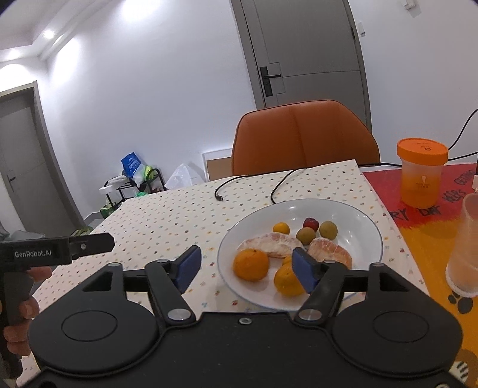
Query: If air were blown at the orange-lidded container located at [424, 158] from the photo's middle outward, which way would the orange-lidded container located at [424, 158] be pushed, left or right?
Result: Right
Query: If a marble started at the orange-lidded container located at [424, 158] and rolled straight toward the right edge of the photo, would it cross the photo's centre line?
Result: No
